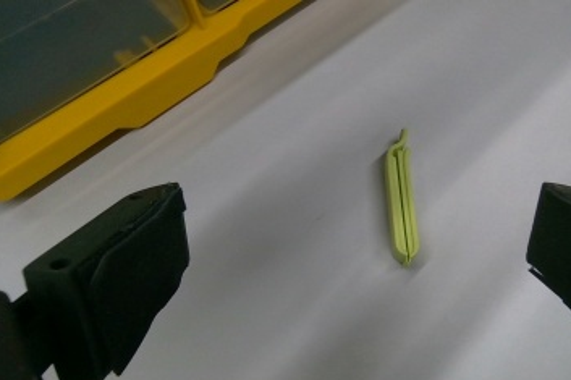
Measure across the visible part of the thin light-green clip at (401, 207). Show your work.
Real size ≈ 5.8 cm
Opposite edges: (395, 143), (407, 266)
Apparent size = sqrt((407 - 395)^2 + (266 - 143)^2) = 124 px
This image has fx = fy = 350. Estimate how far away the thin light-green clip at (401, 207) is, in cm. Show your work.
Distance from the camera = focal length * real size / apparent size = 350 * 5.8 / 124 = 16.4 cm
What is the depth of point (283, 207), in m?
0.17
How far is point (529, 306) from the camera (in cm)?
14.8
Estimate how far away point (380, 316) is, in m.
0.15
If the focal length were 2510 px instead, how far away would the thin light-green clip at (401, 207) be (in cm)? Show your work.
Distance from the camera = focal length * real size / apparent size = 2510 * 5.8 / 124 = 117.4 cm
